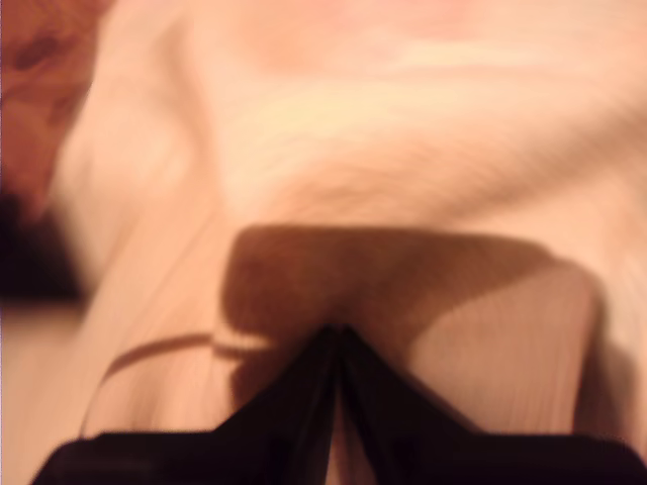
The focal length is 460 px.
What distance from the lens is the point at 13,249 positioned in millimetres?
175

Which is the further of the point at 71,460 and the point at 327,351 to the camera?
the point at 327,351

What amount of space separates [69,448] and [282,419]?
3.6 centimetres

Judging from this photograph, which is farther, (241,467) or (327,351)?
(327,351)

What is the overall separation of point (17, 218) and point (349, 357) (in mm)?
146

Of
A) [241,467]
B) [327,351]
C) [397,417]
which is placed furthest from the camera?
[327,351]

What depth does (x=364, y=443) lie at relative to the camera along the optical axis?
0.313 ft

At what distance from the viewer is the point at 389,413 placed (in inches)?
3.31

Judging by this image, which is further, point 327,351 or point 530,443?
point 327,351

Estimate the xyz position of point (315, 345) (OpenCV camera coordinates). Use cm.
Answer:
(-0.3, 2.6, 11.5)

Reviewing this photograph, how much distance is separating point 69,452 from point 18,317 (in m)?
0.151

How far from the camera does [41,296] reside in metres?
0.178

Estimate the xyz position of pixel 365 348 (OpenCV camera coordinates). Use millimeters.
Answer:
(9, 26, 114)

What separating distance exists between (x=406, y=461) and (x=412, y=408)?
0.082 ft

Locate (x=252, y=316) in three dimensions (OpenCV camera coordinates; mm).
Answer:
(-24, 23, 142)

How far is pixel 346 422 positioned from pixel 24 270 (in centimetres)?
14.1

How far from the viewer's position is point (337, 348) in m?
0.117

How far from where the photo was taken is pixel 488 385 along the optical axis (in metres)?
0.116

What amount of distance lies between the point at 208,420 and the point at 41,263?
0.097 meters

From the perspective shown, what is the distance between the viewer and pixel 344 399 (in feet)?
0.383

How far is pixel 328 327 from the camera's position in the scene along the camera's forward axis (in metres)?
0.127

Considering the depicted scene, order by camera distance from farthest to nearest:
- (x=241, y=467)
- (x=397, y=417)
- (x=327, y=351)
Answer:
(x=327, y=351) > (x=397, y=417) > (x=241, y=467)

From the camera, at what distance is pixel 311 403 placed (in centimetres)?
8.8
